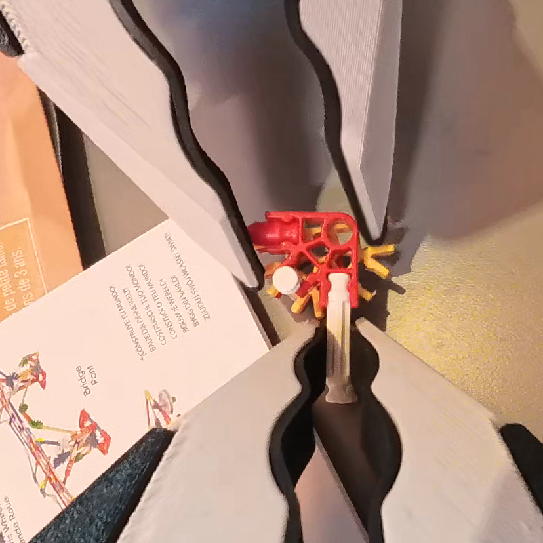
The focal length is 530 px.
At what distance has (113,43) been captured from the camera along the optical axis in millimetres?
114

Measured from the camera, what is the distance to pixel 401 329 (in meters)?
0.148

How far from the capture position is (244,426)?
9.3 cm

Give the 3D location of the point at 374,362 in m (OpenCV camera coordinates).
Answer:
(0.023, 0.021, 0.112)

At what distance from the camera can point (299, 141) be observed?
0.178 m

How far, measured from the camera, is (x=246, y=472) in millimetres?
82

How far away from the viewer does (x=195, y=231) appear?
133mm

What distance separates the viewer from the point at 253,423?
0.093 meters

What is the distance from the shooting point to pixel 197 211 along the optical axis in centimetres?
12.6

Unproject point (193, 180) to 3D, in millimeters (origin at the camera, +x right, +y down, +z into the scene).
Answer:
(-15, -17, 123)

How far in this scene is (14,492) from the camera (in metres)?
0.163

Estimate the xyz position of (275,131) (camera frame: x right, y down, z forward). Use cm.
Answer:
(0.3, -4.2, 18.3)
